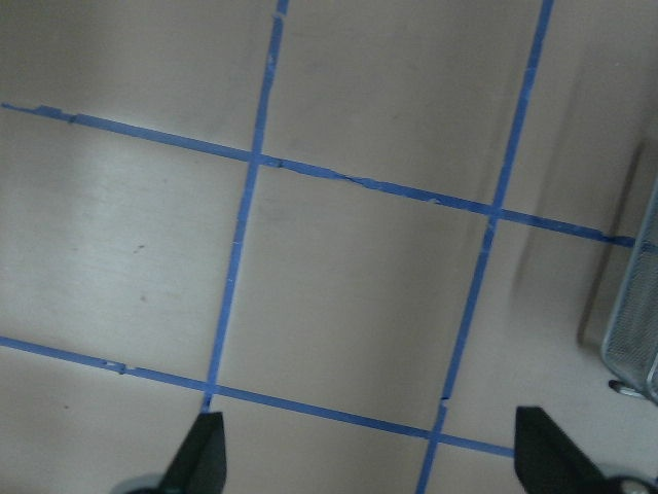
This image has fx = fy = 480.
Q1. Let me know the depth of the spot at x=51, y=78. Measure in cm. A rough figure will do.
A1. 46

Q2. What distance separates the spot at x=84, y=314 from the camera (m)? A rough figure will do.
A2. 0.49

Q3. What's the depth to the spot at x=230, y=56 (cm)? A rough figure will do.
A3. 45

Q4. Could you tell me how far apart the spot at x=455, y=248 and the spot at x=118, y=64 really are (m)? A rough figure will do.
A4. 0.37

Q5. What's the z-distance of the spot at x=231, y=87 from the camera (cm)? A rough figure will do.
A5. 45

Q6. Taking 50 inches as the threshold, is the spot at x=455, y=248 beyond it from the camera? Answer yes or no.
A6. no

